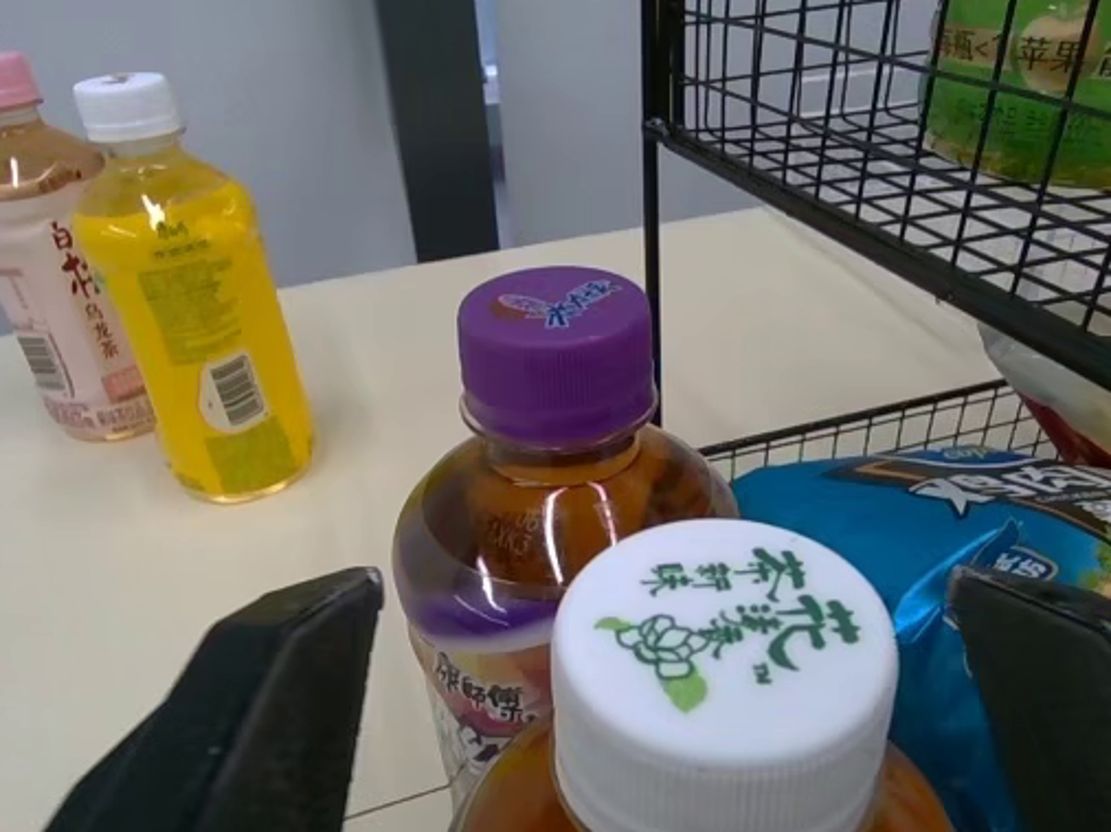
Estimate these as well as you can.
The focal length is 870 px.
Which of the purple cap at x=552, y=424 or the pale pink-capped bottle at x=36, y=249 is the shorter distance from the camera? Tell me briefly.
The purple cap is nearer the lens.
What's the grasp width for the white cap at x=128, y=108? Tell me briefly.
About 2.9 cm, judging by the image.
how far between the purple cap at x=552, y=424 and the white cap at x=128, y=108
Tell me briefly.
Somewhere around 24.5 cm.
